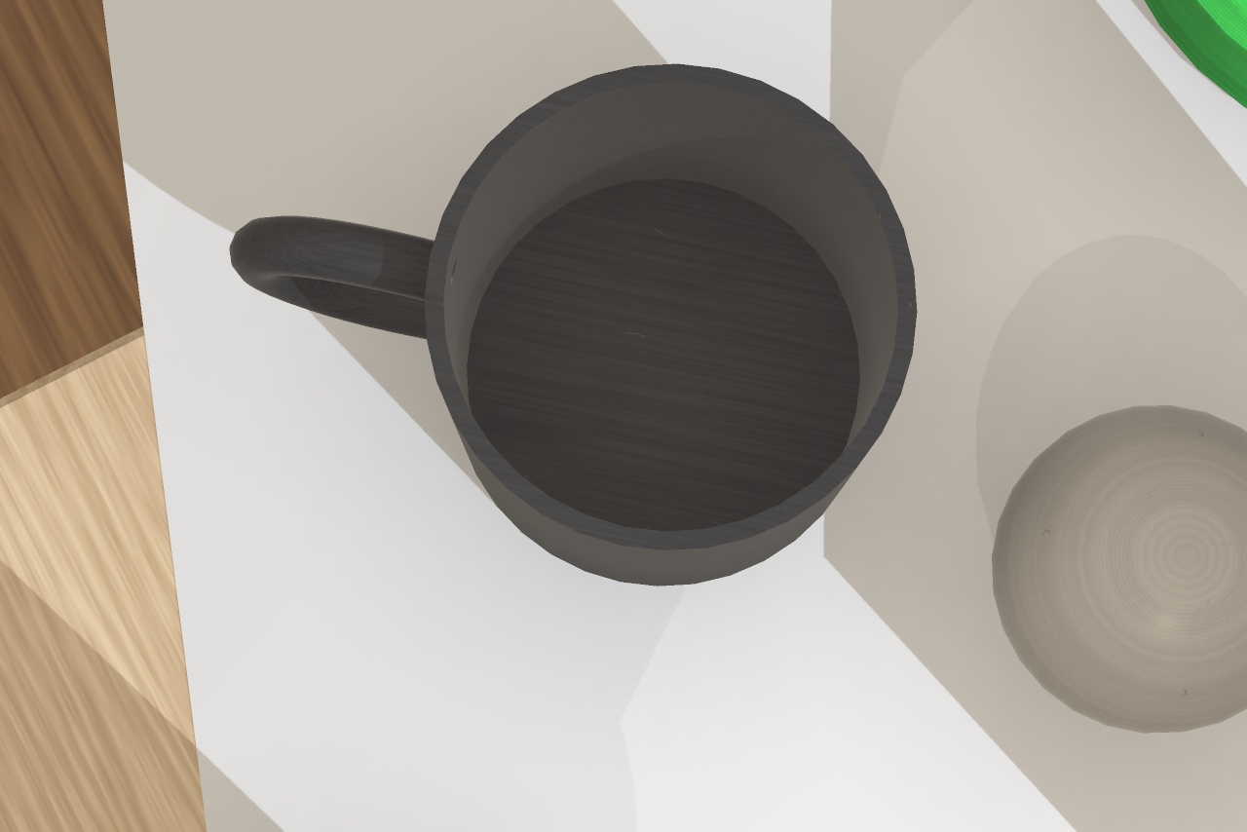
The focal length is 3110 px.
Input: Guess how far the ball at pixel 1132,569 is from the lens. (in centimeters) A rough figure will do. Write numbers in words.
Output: Fifty-one centimetres
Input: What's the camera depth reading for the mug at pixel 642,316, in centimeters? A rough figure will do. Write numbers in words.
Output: Fifty-seven centimetres
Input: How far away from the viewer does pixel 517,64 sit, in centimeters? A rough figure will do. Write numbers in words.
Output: Fifty-eight centimetres
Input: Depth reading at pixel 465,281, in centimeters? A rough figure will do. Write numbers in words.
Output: Fifty-three centimetres
